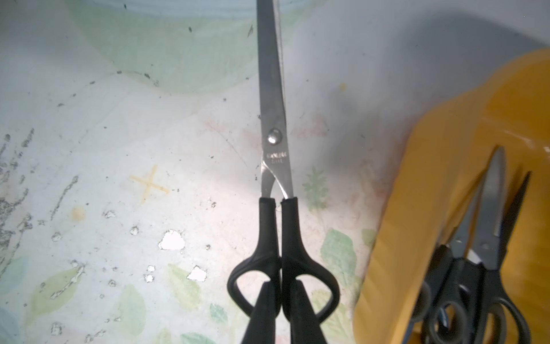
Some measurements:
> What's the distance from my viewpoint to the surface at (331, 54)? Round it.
about 6 inches
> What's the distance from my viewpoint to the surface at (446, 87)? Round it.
about 7 inches
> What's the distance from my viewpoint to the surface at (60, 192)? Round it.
about 6 inches
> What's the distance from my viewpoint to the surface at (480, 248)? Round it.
about 7 inches
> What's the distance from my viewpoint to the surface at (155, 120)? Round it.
about 6 inches
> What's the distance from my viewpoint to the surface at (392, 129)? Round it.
about 7 inches
